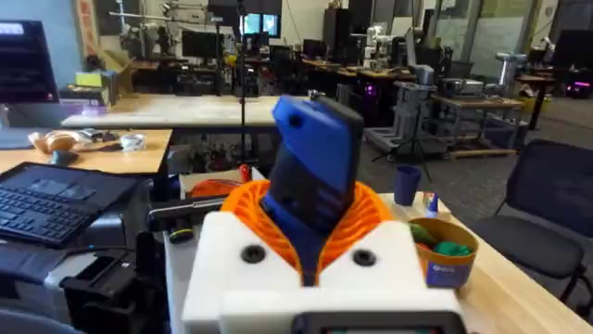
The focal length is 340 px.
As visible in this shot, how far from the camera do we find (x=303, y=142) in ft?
0.387

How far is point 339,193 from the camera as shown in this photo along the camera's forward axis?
11.7cm

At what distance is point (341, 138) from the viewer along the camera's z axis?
113mm

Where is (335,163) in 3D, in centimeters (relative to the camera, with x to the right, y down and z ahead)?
(1.2, 0.1, 11.6)

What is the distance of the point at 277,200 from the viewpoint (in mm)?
123

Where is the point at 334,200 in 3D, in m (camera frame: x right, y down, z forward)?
(0.012, 0.013, 0.118)

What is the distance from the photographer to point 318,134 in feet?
0.380

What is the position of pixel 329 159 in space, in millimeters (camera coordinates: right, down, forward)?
(10, -1, 116)

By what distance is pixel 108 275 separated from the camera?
0.355 meters

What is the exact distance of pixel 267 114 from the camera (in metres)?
2.213

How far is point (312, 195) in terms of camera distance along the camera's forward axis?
0.119m

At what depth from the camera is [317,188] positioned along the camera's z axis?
119mm
